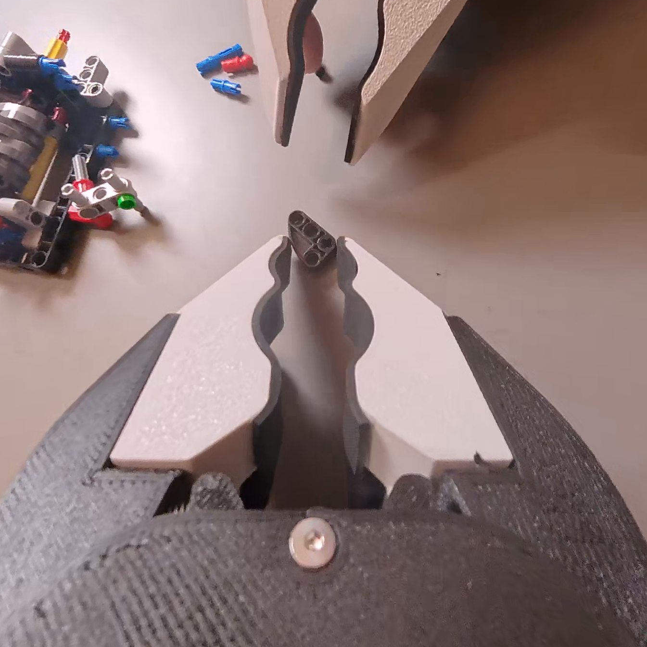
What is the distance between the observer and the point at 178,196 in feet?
0.54

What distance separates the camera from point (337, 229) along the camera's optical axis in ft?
0.51

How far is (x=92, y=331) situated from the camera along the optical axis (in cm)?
15.9

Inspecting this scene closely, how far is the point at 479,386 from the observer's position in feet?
0.26

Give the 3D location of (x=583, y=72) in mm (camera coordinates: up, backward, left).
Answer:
(108, -155, -110)

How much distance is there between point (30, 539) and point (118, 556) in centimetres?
1.6

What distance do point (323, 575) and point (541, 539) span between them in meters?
0.03

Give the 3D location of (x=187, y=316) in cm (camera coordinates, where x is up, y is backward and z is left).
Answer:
(0.3, -9.4, 3.3)

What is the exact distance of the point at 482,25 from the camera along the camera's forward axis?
0.16m

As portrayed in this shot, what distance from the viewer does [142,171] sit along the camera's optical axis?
169 mm

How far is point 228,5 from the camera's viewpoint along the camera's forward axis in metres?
0.18

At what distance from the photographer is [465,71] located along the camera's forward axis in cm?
16.1

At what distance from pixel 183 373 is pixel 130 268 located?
10.3 centimetres

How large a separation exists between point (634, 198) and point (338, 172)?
0.11 metres

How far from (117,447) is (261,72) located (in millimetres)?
121

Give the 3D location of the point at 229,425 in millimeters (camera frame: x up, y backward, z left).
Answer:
(-17, -71, 17)

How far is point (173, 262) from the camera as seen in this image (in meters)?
0.16
